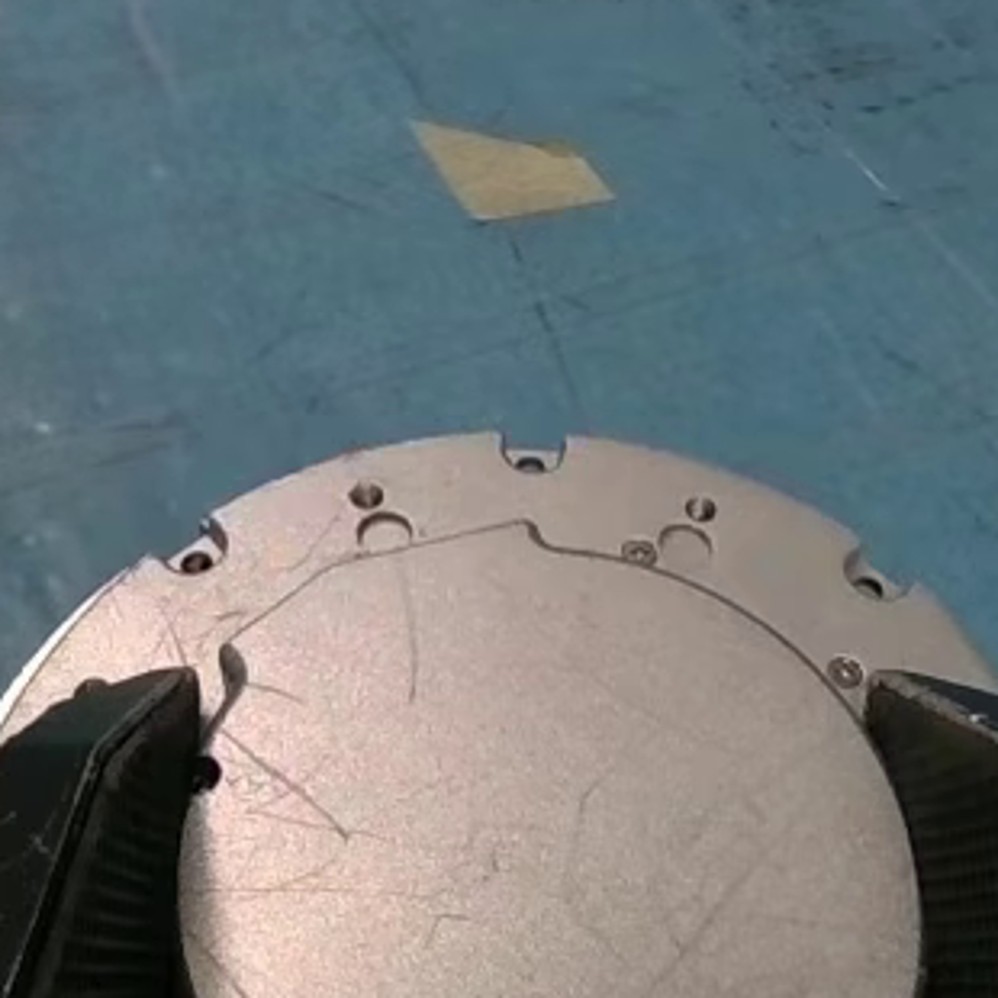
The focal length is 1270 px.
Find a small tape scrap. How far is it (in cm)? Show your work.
Location: (510, 169)
Edges: (435, 168), (613, 197)
Span in the image = √((613 - 435)² + (197 - 168)²) = 180 px
Actual span ≈ 2.9 cm
Distance from the camera = focal length · actual span / span in the image = 1270 · 2.9 / 180 = 20.5 cm
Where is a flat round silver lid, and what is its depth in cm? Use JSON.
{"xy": [555, 896], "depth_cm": 8.7}
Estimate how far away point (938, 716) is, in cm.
9.1
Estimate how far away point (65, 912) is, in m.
0.07
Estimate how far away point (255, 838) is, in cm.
9.1
